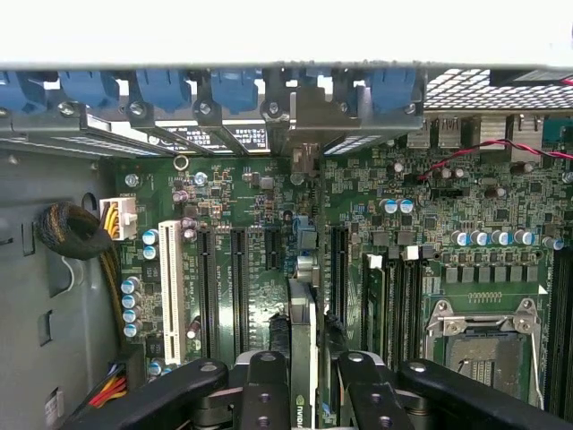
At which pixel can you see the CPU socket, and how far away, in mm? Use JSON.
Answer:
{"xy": [479, 345], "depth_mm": 227}

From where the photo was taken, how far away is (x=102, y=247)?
171mm

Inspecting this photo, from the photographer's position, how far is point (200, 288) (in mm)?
219

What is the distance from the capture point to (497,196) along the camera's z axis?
0.21m

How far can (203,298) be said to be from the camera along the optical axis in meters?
0.22

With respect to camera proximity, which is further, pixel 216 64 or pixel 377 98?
pixel 377 98

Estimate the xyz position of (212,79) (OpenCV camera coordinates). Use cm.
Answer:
(-1.9, -3.5, 8.9)

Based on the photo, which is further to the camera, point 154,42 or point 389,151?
point 389,151

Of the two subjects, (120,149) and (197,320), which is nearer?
(120,149)

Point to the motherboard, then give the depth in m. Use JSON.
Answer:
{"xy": [430, 224], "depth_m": 0.219}

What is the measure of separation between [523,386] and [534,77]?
230 mm

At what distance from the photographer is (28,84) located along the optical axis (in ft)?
0.30

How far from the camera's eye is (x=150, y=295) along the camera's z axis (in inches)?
8.59

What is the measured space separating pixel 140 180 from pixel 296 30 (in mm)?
174

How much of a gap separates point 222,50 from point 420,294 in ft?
0.66

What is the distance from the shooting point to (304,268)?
15.9cm

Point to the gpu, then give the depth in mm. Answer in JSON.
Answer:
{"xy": [303, 376], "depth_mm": 137}

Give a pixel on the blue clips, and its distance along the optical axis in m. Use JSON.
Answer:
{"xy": [161, 90], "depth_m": 0.091}

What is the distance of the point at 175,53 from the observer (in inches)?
2.49

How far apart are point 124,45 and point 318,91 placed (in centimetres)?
5.7

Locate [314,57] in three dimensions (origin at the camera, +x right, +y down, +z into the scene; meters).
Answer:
(0.005, -0.029, 0.064)
